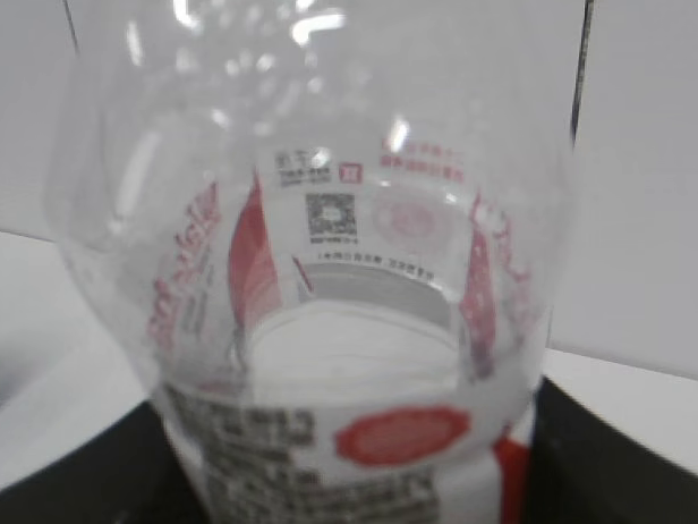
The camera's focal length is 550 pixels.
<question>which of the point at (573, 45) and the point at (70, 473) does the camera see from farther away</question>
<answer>point at (573, 45)</answer>
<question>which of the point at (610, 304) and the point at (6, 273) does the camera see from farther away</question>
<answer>point at (6, 273)</answer>
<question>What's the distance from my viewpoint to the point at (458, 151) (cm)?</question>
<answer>32.6</answer>
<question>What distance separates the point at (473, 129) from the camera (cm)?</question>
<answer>32.0</answer>
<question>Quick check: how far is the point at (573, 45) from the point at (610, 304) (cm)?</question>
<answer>15.9</answer>
